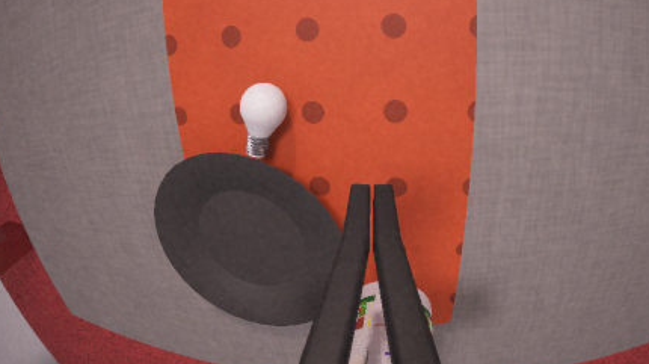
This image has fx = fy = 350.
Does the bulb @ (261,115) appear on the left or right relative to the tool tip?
left

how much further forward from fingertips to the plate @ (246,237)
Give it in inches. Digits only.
2.1

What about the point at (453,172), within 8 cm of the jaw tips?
No

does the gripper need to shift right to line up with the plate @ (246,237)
No

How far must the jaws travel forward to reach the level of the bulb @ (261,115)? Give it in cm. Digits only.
6.7

